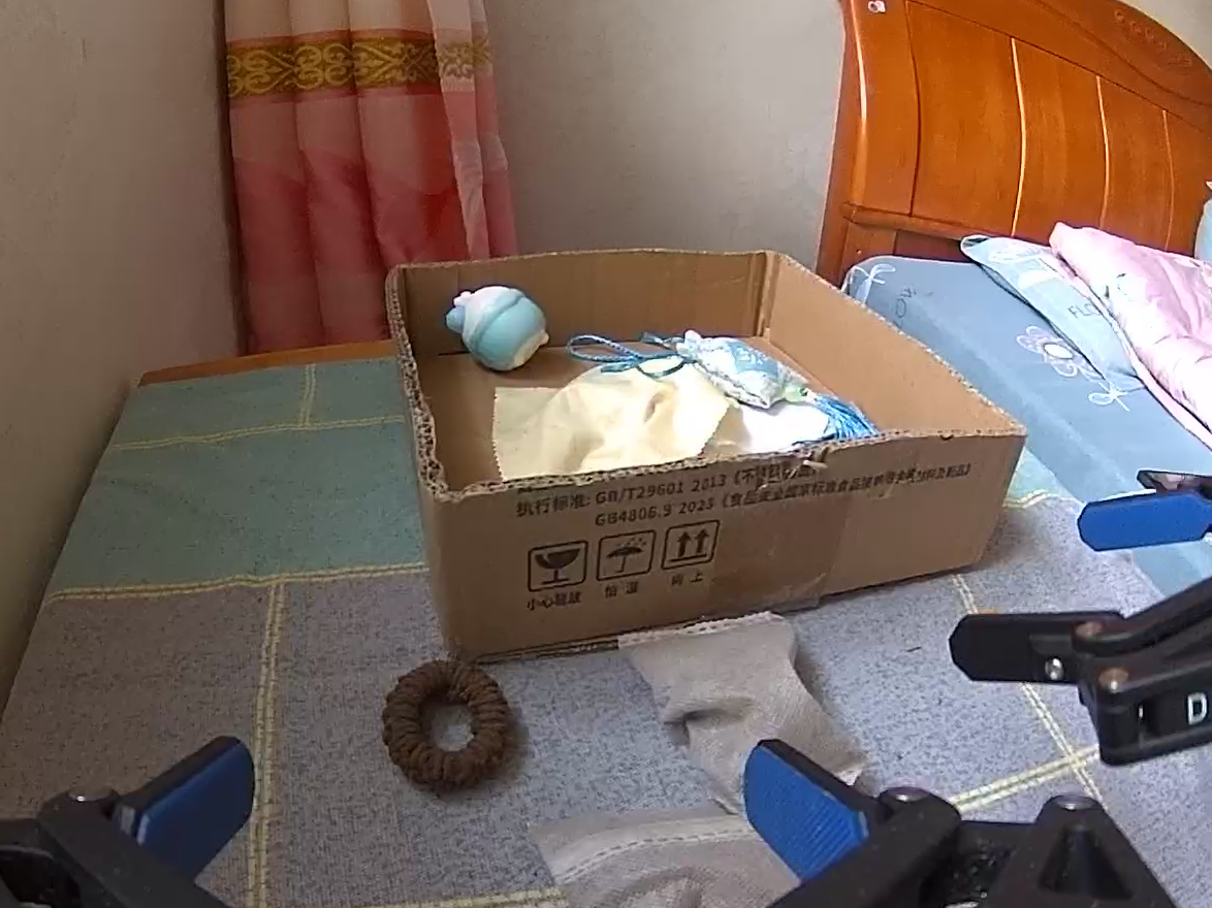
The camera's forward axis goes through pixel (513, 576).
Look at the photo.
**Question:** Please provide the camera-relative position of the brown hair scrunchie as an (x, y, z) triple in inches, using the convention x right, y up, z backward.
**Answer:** (-0.8, -2.5, -9.2)

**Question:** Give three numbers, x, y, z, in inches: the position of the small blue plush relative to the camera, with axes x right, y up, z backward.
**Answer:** (0.0, 5.3, -16.0)

